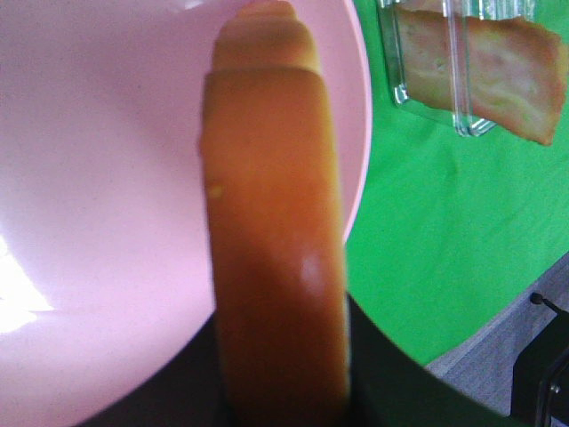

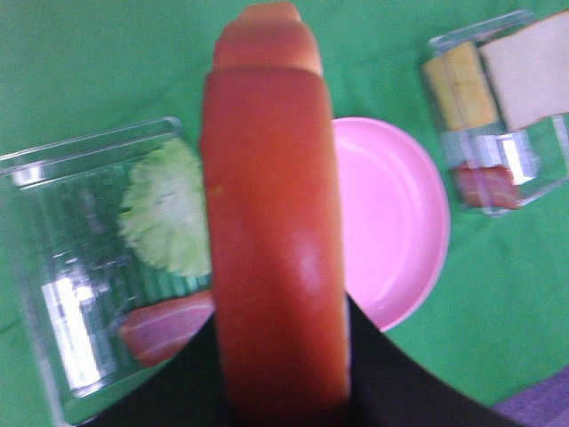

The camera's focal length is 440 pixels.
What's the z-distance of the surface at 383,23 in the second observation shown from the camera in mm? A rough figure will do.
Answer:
477 mm.
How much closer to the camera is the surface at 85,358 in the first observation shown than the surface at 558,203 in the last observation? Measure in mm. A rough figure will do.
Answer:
376 mm.
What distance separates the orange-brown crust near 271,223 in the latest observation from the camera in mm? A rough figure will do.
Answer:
59 mm.
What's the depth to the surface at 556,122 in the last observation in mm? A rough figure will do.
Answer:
546 mm.
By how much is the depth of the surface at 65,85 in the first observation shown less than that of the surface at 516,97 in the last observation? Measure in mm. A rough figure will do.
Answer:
331 mm.
